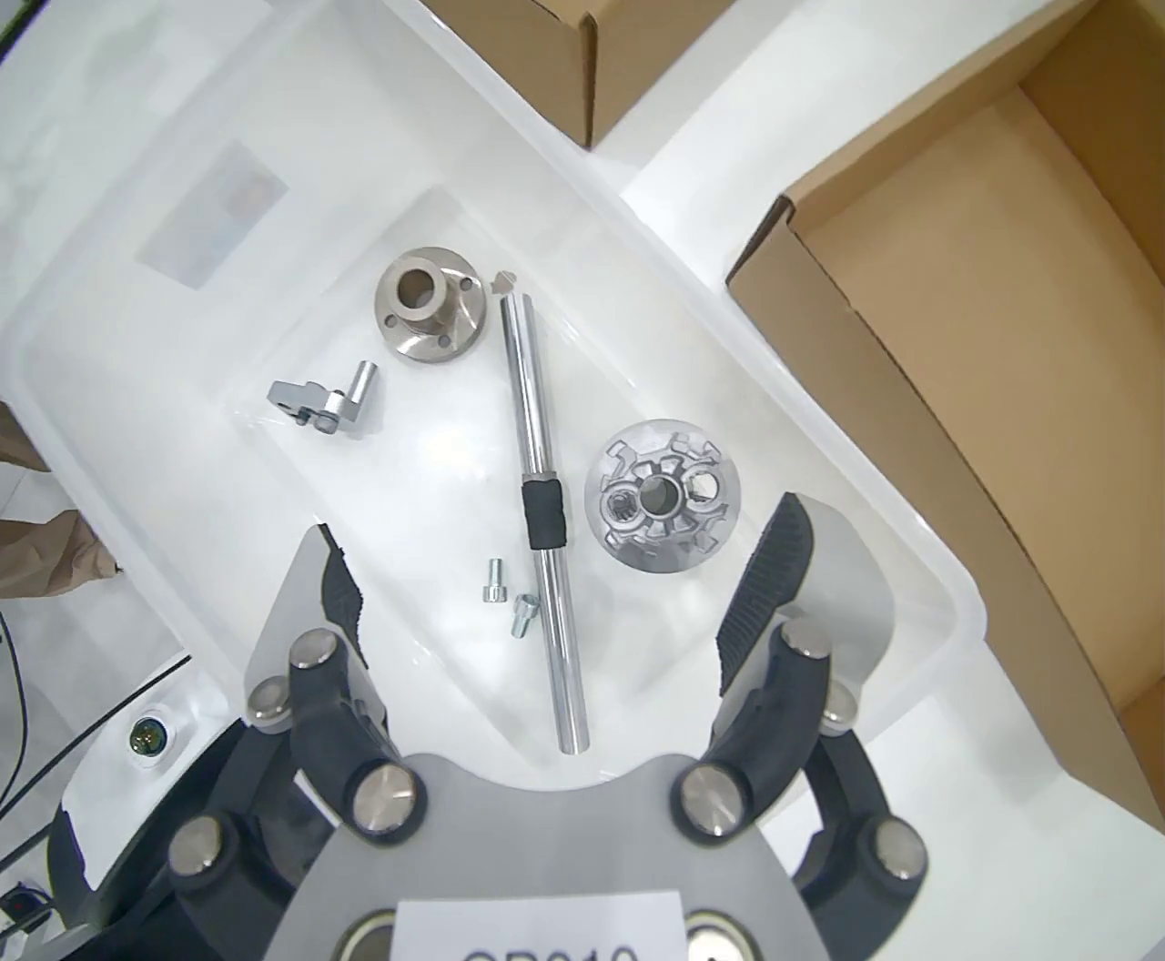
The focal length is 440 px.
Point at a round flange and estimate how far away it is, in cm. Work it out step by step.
Location: (430, 301)
Endpoints: (404, 253), (455, 356)
Size in pixels = √((455 − 404)² + (356 − 253)²) = 115 px
Physical size ≈ 5.3 cm
Depth = focal length × physical size ÷ size in pixels = 440 × 5.3 ÷ 115 = 20.3 cm
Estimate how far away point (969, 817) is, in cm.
21.1
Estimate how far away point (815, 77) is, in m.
0.211
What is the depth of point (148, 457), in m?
0.233
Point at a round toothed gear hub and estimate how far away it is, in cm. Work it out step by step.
Location: (661, 489)
Endpoints: (607, 551), (714, 444)
Size in pixels = √((714 − 607)² + (551 − 444)²) = 151 px
Physical size ≈ 5.8 cm
Depth = focal length × physical size ÷ size in pixels = 440 × 5.8 ÷ 151 = 16.9 cm
